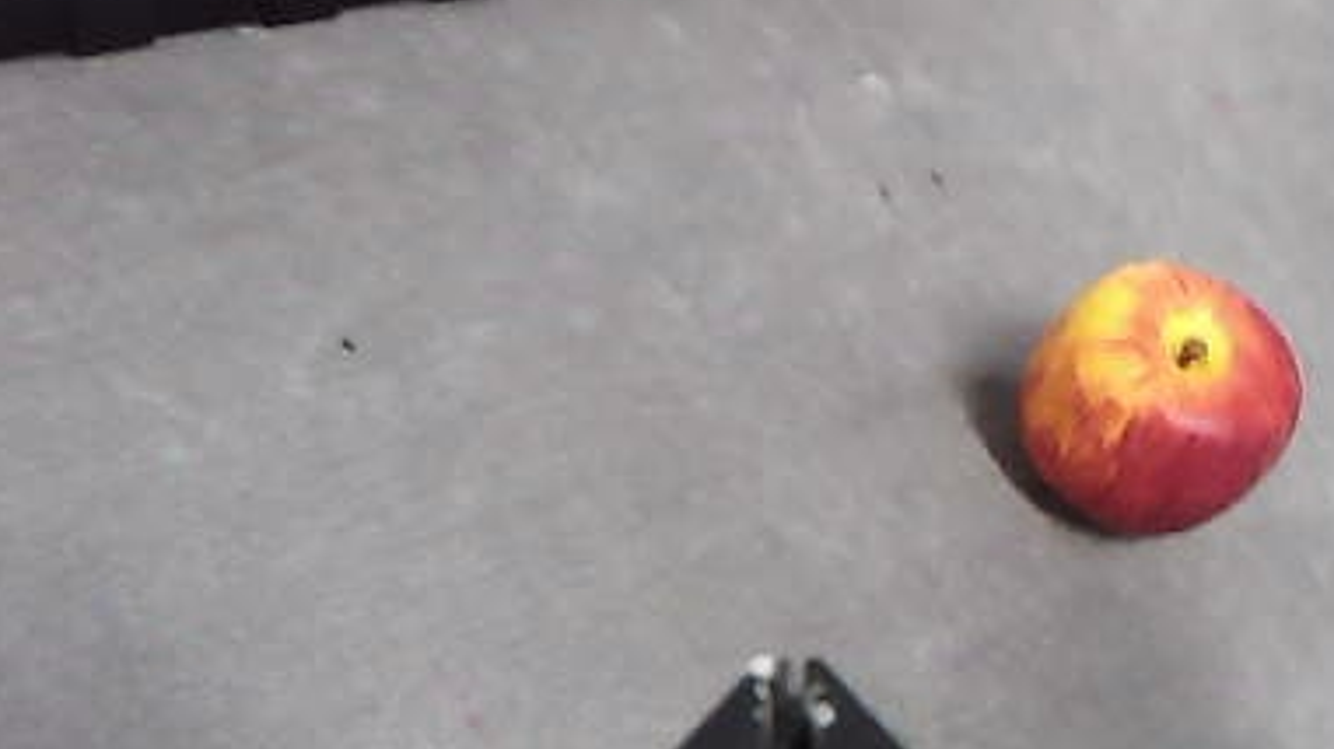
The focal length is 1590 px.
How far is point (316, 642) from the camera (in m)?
0.356
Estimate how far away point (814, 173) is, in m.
0.523
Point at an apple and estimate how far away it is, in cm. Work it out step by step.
Location: (1164, 383)
Edges: (1060, 497), (1251, 306)
Size in pixels = √((1251 - 1060)² + (497 - 306)²) = 270 px
Real size ≈ 7.5 cm
Depth = focal length × real size / size in pixels = 1590 × 7.5 / 270 = 44.2 cm
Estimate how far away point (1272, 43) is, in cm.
68.5
